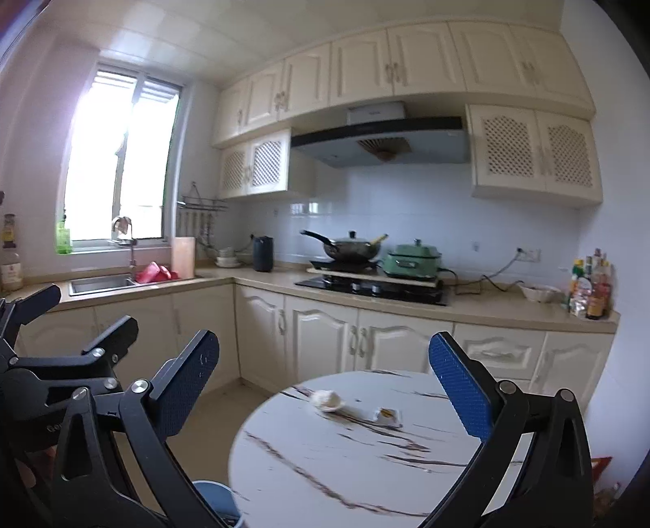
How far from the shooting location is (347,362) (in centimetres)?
110.6

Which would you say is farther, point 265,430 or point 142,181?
point 142,181

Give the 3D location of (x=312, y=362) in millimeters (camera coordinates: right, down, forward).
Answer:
(-50, 519, 1211)

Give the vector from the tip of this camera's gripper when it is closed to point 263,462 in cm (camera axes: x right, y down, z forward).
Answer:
(-9.3, 28.2, 16.3)

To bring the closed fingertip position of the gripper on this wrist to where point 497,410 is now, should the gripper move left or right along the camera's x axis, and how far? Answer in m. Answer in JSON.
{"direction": "right", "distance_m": 0.055}

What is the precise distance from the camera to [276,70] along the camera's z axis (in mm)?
1424

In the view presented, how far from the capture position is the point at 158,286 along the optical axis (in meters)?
1.038

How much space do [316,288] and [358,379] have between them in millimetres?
695

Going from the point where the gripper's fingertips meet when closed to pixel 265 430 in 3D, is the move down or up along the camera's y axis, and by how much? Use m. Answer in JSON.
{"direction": "down", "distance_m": 0.274}

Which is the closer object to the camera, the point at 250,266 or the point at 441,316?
the point at 441,316

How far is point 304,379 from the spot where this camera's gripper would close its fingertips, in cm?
128.0

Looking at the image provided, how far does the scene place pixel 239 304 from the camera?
1.447 metres

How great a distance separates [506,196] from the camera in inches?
41.76

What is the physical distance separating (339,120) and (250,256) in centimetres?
123.7

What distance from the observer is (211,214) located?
6.095 ft

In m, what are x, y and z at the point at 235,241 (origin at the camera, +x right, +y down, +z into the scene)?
(-0.755, -0.165, 2.089)

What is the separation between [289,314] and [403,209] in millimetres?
921

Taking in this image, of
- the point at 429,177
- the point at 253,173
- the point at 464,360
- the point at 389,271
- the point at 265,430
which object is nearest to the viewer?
the point at 464,360

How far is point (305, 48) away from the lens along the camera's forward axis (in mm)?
1288

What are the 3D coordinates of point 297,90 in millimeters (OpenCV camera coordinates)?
(-155, -1078, 1328)

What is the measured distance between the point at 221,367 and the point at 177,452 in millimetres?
639

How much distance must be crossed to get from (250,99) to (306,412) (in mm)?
1946

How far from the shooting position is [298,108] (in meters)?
1.327

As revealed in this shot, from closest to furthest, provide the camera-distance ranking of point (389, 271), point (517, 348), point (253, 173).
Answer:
point (517, 348) → point (389, 271) → point (253, 173)

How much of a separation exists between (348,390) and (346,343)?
0.582 m

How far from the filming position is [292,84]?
1.350 m

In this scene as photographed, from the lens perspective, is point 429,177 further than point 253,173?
No
